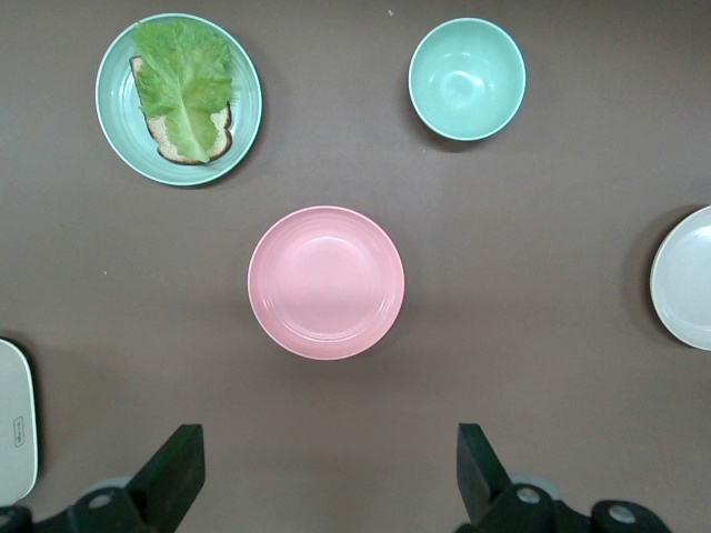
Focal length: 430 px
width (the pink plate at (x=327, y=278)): 19.8 centimetres.
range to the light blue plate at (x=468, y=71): 53.5 centimetres.
